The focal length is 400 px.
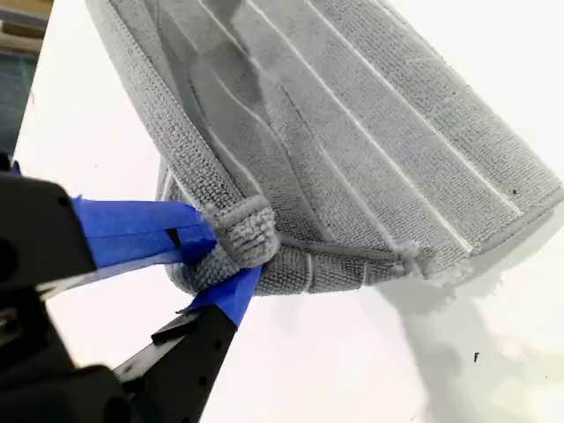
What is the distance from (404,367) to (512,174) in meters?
0.12

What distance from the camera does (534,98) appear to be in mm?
190

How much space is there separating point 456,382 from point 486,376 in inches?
0.60

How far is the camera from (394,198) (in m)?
0.19

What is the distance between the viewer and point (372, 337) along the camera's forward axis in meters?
0.23

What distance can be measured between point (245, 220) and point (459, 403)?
0.15 m

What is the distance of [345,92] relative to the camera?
21.4 centimetres

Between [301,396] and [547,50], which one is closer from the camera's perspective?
[547,50]

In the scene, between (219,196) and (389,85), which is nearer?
(219,196)

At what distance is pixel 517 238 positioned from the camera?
0.19 metres

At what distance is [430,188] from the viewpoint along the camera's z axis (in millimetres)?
187

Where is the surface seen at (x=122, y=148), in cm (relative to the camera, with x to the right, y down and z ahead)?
(-17.5, -6.8, 43.2)

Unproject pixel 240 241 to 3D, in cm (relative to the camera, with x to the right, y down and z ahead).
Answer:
(-1.4, 0.9, 12.5)

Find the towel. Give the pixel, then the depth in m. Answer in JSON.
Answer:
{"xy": [370, 123], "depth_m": 0.205}

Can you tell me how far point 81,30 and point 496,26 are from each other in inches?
18.74

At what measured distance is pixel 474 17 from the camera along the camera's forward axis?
203mm

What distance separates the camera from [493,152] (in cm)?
18.0

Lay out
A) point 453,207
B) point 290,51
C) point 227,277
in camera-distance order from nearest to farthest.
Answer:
point 227,277 < point 453,207 < point 290,51
